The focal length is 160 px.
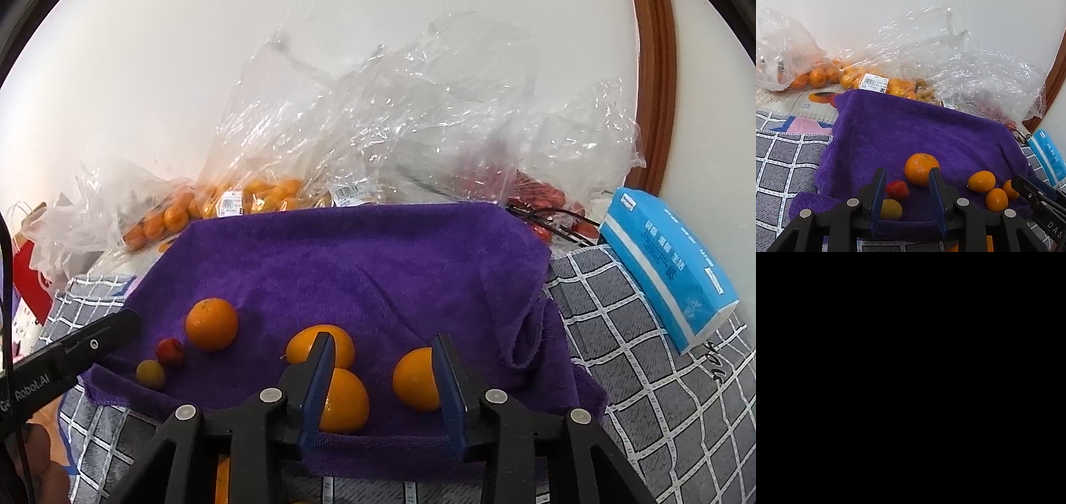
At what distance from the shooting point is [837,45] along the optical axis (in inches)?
12.67

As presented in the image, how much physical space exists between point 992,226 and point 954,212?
0.022 meters

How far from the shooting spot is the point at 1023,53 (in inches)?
15.69

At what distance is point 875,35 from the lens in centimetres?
27.5

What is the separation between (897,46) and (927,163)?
0.778ft

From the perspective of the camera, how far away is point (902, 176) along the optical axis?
185 millimetres

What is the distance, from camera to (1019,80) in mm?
237

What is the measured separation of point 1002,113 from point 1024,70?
0.138 m

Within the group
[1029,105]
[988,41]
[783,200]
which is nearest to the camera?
[783,200]

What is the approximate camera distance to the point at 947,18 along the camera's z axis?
24.6cm

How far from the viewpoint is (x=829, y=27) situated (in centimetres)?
29.2

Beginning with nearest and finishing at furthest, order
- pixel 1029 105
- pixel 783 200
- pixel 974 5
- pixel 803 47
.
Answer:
pixel 783 200 < pixel 803 47 < pixel 974 5 < pixel 1029 105

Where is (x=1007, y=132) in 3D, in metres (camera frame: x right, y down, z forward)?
(0.219, 0.012, 0.315)

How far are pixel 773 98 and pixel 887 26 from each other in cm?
25.6

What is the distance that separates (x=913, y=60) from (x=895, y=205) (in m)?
0.276

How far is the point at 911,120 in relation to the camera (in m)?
0.274

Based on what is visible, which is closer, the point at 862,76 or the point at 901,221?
the point at 901,221

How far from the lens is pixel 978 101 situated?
32.4 centimetres

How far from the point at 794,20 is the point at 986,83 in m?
0.376

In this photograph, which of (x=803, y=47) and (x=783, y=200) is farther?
(x=803, y=47)

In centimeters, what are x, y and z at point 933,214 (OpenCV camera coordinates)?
(2.5, 9.7, 15.7)

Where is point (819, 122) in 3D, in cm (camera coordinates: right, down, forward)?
(-13.7, -0.7, 21.1)

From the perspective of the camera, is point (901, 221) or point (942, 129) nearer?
point (901, 221)
